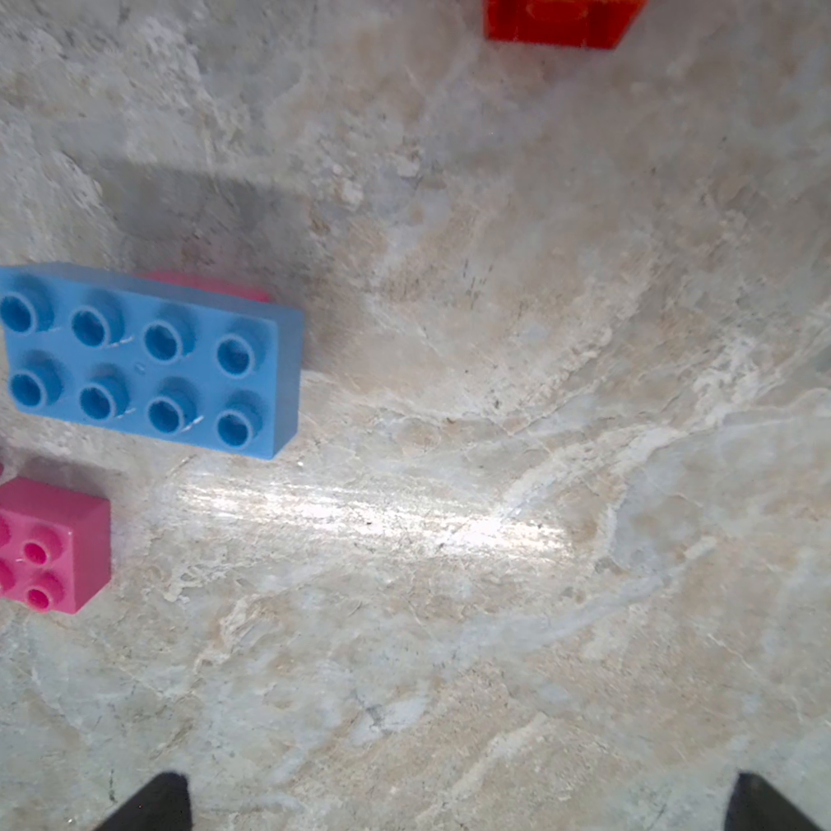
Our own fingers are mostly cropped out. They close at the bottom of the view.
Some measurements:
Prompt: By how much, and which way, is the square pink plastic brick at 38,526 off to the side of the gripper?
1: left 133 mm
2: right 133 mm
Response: 1

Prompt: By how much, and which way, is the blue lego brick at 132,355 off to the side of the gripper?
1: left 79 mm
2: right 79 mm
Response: 1

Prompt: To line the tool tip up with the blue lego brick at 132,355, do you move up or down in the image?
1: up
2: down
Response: 1

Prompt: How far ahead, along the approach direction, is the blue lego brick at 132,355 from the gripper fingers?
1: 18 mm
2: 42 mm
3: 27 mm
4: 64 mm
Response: 4

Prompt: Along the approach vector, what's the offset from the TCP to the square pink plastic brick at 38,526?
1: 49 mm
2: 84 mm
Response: 2

